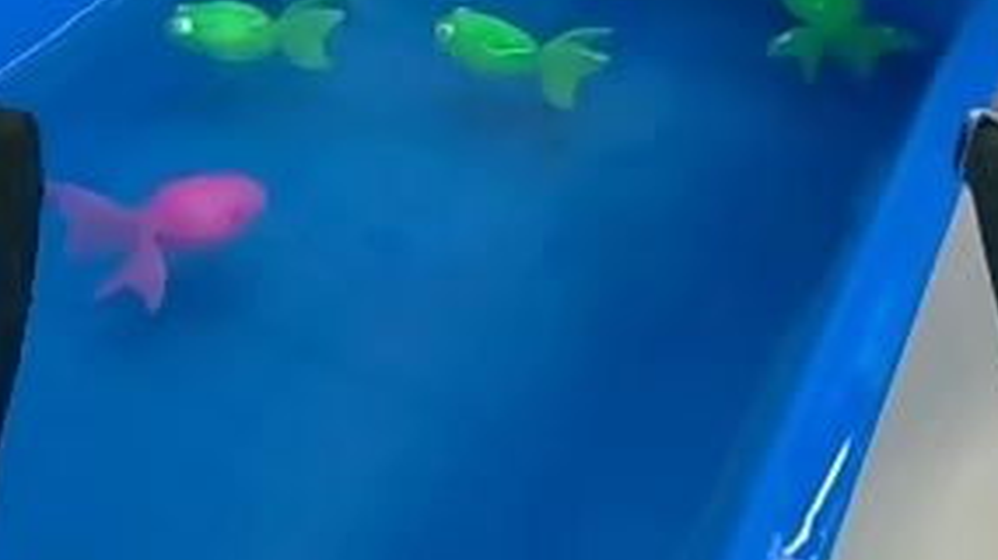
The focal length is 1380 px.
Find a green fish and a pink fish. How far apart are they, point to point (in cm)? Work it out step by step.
Green fish: at (488, 47), depth ~ 30.9 cm
Pink fish: at (208, 208), depth ~ 26.1 cm
Gap across the image ~ 6.6 cm
Depth gap = 30.9 - 26.1 = 4.8 cm
Straight-line distance = sqrt(gap across the image**2 + depth gap**2) = sqrt(6.6**2 + 4.8**2) = 8.2 cm
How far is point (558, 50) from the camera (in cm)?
31.6
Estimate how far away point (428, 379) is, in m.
0.24
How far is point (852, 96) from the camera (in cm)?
31.0
